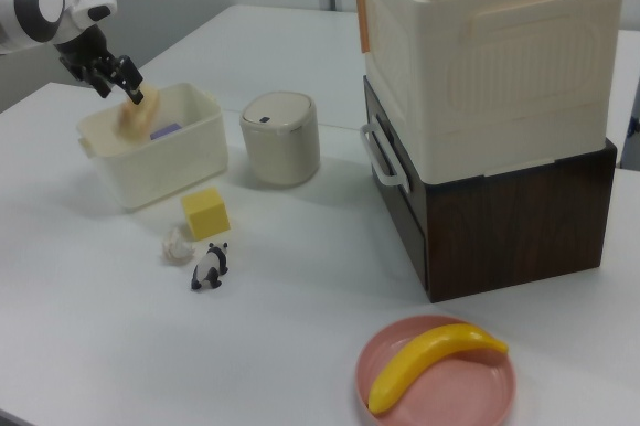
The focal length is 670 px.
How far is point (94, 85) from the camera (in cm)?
119.4
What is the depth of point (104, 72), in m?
1.126
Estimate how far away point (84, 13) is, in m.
1.033
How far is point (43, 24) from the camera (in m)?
0.923
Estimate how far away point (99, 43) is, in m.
1.091
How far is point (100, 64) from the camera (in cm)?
111.7
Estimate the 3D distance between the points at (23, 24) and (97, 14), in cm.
15.8
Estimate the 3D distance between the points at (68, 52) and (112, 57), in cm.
7.0
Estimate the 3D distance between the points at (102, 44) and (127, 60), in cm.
4.6
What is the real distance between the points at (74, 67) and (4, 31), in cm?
26.3
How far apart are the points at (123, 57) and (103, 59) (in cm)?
3.3
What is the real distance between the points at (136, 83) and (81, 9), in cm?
16.1
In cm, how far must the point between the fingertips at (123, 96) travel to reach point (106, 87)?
3.9
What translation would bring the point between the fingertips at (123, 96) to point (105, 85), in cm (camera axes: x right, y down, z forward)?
-3.4, -2.1, 0.7
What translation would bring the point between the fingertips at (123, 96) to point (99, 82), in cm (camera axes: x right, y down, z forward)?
-4.0, -2.5, -0.6
